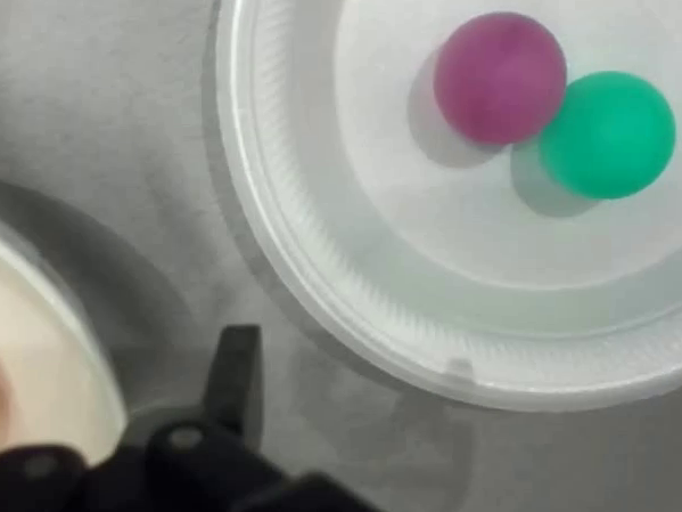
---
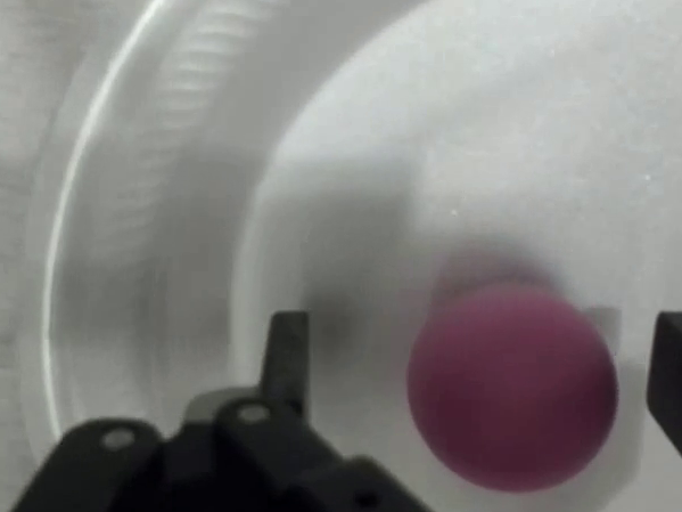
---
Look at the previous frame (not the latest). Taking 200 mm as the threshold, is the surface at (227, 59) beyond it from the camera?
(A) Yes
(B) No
(A) Yes
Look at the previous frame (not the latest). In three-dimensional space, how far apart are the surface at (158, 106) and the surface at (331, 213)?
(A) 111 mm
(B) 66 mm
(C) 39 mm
(B) 66 mm
